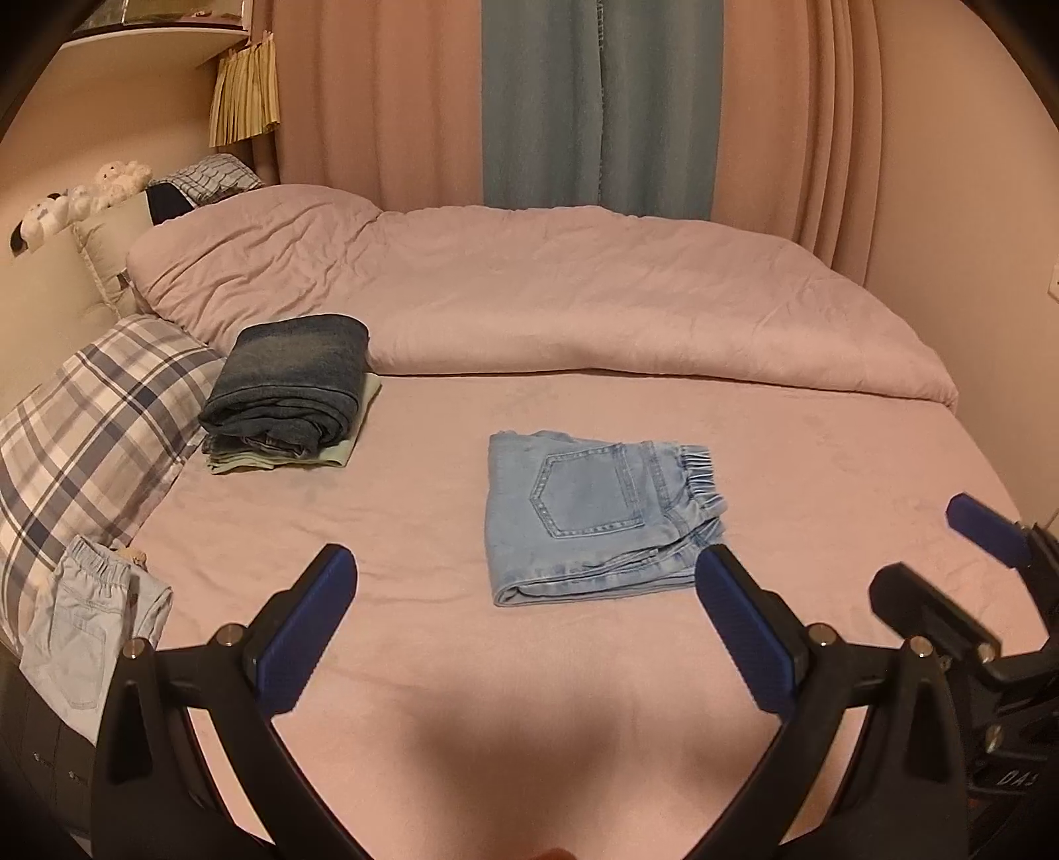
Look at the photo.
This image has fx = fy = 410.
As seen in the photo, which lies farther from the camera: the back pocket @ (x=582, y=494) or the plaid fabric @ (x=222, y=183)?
The plaid fabric lies farther out.
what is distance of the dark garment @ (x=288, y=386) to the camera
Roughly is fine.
It's roughly 42 cm from the lens.
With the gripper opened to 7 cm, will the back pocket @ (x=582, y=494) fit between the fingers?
no
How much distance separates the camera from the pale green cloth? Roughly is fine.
46 cm, roughly.
